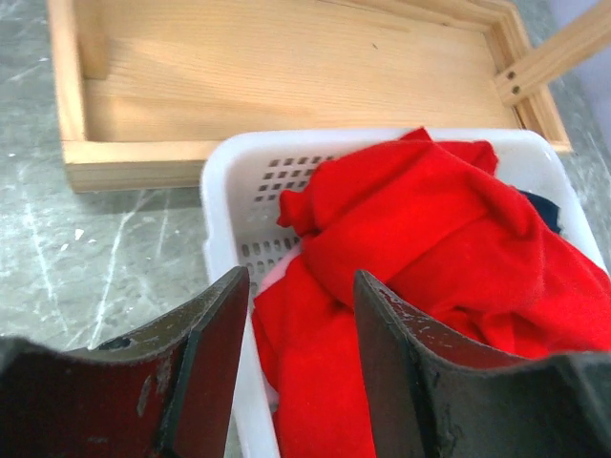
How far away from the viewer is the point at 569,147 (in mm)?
484

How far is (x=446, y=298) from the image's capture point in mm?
200

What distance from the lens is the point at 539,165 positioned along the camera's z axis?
0.361 m

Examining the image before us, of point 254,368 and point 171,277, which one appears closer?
point 254,368

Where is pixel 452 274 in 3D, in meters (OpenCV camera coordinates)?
(0.079, 0.023, 0.199)

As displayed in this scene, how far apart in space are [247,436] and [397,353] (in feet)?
0.395

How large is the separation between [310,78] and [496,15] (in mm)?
340

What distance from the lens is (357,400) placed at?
0.699ft

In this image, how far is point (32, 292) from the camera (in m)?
0.244

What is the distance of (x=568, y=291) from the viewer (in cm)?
23.4

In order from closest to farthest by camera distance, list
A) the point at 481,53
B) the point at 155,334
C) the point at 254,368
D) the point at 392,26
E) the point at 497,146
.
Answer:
1. the point at 155,334
2. the point at 254,368
3. the point at 497,146
4. the point at 392,26
5. the point at 481,53

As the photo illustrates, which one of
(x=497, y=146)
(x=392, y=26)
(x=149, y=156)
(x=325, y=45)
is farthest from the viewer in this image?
(x=392, y=26)

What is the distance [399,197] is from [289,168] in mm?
84

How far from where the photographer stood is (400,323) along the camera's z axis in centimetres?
10.1

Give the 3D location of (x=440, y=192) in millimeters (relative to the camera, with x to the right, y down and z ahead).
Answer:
(75, -22, 206)

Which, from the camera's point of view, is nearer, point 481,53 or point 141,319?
point 141,319

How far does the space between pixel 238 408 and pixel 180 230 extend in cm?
15.9

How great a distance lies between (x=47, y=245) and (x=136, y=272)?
6.0cm

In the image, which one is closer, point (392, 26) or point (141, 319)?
point (141, 319)

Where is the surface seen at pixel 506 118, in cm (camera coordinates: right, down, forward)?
(28.6, -16.0, 52.4)

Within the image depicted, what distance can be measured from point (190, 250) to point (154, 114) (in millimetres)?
118

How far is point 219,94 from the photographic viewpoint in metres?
0.337

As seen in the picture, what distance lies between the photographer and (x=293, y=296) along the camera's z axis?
0.249 m
